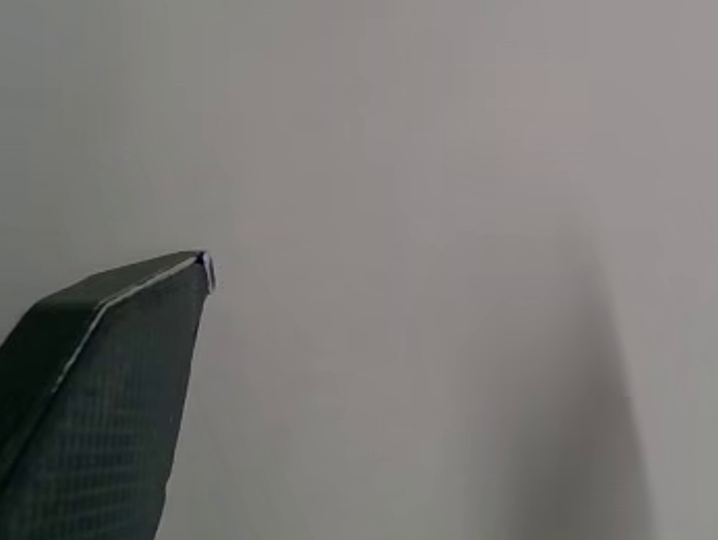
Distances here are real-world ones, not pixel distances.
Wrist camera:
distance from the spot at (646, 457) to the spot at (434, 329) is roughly 3.5 centimetres
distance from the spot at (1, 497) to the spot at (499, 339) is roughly 7.3 centimetres
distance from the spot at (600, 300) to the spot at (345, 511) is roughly 5.1 centimetres
